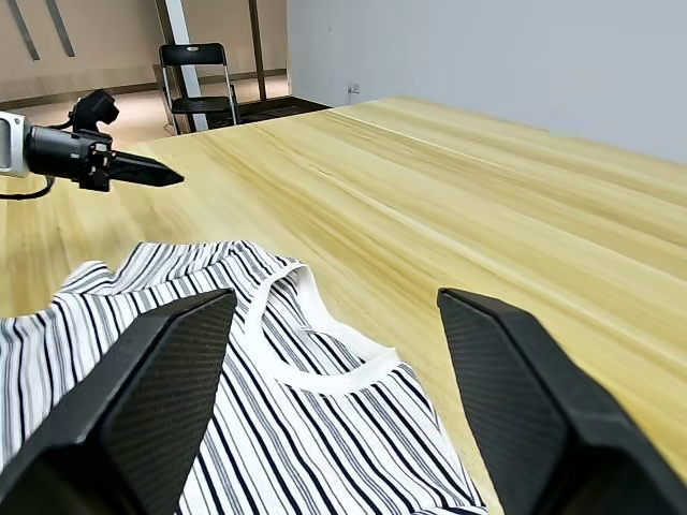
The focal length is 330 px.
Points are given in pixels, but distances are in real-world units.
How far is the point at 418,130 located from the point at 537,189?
34.5 centimetres

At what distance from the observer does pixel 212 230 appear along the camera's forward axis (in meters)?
0.423

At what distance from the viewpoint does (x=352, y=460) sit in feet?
0.672

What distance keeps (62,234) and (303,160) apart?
15.15 inches

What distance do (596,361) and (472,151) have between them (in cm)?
50.1

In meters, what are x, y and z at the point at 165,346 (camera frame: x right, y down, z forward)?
(-0.037, 0.014, 0.068)

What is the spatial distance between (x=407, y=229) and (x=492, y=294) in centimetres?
14.3

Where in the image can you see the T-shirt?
(220, 408)

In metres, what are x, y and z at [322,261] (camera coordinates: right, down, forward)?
(-0.022, -0.018, 0.373)

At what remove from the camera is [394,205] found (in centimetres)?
48.0

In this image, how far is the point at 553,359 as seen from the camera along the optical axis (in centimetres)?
6.1

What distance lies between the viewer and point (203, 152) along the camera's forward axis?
2.112 ft

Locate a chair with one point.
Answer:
[198,72]

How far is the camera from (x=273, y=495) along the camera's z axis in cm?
19.1

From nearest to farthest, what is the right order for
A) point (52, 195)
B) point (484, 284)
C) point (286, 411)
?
point (286, 411) < point (484, 284) < point (52, 195)

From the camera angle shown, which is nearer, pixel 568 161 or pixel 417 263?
pixel 417 263

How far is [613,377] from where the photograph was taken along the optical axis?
0.846 feet

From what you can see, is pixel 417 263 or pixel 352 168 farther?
pixel 352 168

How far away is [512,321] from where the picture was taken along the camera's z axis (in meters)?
0.070
